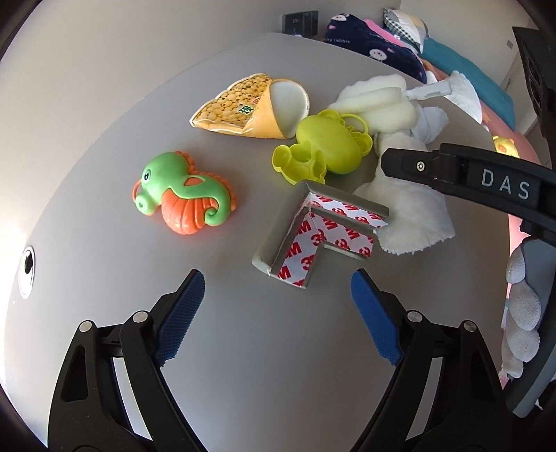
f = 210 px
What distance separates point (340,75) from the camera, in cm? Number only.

23.5

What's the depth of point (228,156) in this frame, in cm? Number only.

16.5

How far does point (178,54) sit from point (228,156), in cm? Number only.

22.1

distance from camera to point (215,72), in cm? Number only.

23.3

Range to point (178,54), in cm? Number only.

21.4

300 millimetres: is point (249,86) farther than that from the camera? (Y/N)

N

